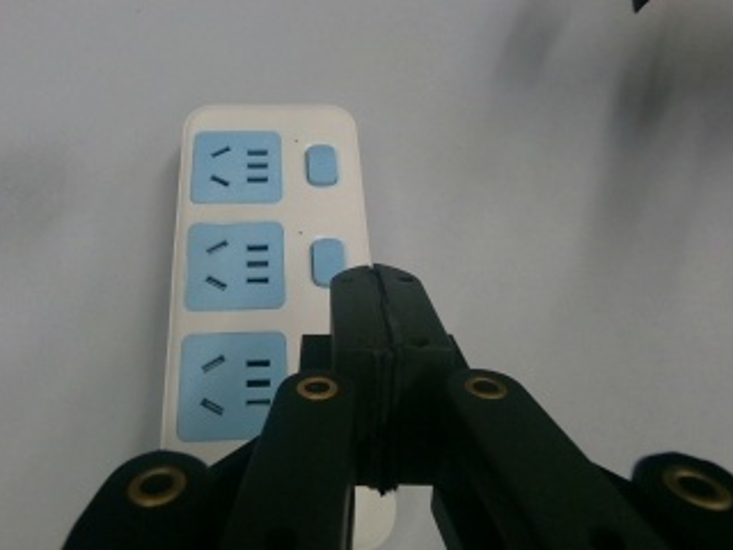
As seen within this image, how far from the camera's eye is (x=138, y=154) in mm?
218

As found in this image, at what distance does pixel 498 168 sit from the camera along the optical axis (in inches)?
9.42

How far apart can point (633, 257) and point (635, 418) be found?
2.79 inches

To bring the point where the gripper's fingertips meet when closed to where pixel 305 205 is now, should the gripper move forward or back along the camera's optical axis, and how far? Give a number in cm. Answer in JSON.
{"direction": "forward", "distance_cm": 7.0}

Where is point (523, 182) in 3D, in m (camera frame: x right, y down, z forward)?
(0.072, -0.043, 0.238)

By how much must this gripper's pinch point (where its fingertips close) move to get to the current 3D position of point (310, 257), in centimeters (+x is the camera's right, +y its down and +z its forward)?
(-2.1, -1.3, 6.2)

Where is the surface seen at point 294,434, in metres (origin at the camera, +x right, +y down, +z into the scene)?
(-0.009, 0.020, 0.063)

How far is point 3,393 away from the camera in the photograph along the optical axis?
0.170m

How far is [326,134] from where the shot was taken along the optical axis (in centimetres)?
19.8

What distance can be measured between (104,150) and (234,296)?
112 millimetres

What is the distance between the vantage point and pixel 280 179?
0.610ft

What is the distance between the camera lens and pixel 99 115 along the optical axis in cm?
22.3

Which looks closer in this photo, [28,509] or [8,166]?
[28,509]

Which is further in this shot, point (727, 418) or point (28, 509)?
point (727, 418)

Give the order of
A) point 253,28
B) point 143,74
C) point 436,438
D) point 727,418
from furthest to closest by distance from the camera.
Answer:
1. point 253,28
2. point 143,74
3. point 727,418
4. point 436,438

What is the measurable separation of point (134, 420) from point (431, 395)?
137mm

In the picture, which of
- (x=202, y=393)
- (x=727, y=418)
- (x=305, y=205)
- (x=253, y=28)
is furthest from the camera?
(x=253, y=28)

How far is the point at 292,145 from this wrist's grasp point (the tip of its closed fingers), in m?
0.103

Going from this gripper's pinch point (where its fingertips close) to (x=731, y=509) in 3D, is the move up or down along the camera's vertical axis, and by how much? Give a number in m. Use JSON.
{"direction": "down", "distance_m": 0.019}

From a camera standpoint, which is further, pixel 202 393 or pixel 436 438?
pixel 202 393

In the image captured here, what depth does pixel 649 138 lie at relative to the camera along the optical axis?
0.259 metres

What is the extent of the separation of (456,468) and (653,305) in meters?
0.185

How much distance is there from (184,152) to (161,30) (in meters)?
0.108

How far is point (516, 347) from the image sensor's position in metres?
0.204

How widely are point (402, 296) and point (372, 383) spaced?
0.023 meters

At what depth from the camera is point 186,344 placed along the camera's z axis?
0.156m

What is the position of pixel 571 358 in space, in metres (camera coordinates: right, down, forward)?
(0.081, 0.033, 0.205)
